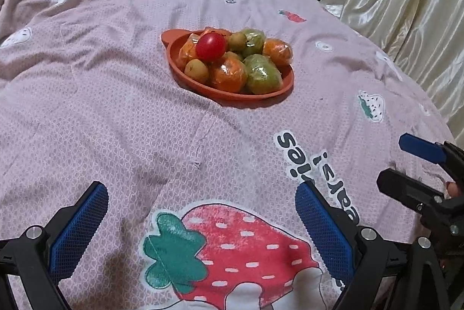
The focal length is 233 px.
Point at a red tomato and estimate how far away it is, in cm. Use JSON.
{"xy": [211, 47], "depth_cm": 22.0}
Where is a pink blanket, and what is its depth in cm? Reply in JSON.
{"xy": [88, 106], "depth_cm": 19.3}
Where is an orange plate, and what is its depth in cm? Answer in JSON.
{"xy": [238, 101], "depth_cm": 23.4}
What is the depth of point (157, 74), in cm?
23.5
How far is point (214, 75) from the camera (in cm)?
23.0
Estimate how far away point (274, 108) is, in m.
0.24
